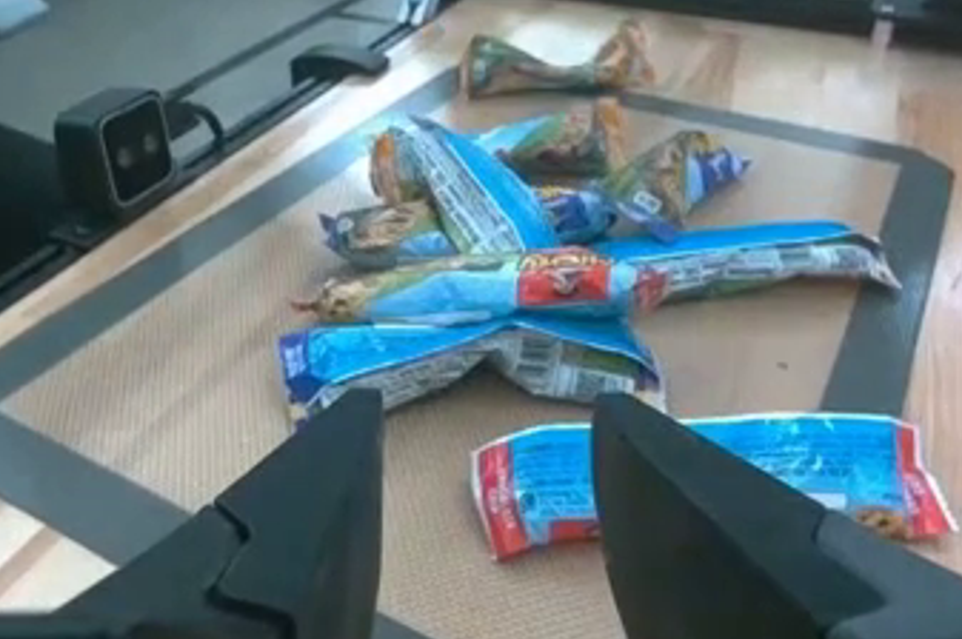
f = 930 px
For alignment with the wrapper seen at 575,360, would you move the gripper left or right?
right
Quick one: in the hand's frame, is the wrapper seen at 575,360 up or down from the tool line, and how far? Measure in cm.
8.2 down
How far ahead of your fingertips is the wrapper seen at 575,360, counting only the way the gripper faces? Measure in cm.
17.9
